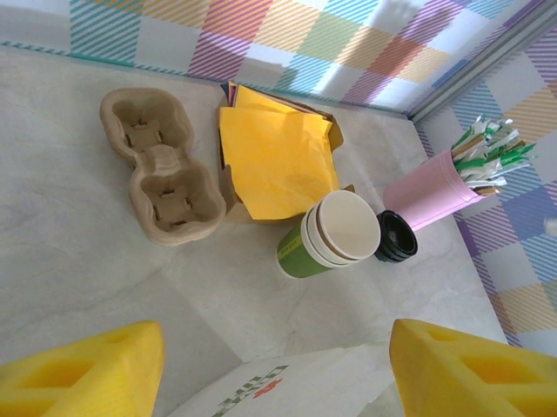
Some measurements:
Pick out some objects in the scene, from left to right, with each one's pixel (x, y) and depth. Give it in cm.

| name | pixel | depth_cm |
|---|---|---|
| cardboard cup carrier | [176, 200] | 45.0 |
| cardboard box | [237, 211] | 47.0 |
| yellow paper envelope | [245, 97] | 52.1 |
| yellow paper envelope | [281, 164] | 53.2 |
| paper cup | [296, 254] | 44.4 |
| paper cup | [317, 238] | 39.5 |
| paper cup | [349, 226] | 40.5 |
| black cup lid | [397, 234] | 61.2 |
| pink cup | [435, 189] | 58.1 |

